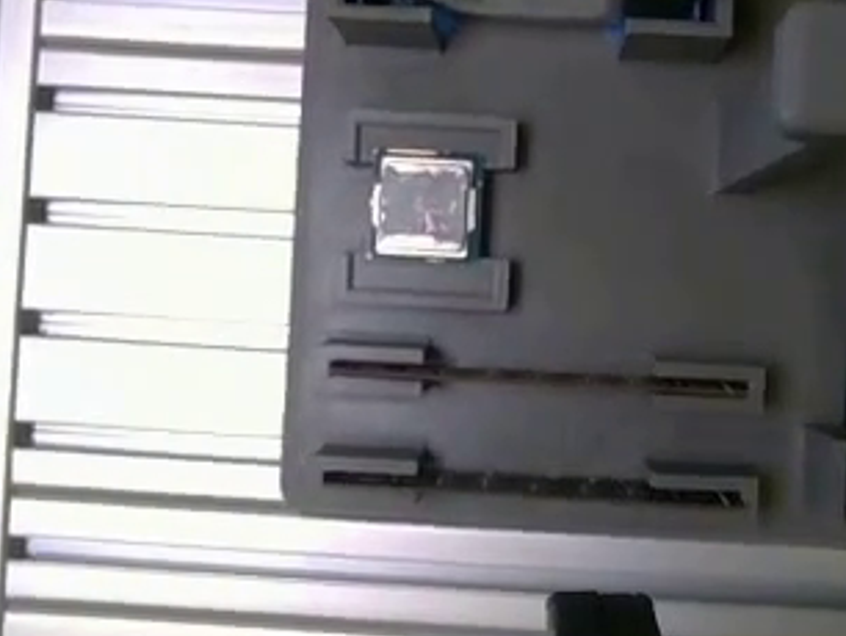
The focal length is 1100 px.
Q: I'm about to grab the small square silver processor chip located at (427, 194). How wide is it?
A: about 3.5 centimeters
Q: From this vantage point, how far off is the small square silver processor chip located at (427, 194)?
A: about 36.1 centimeters
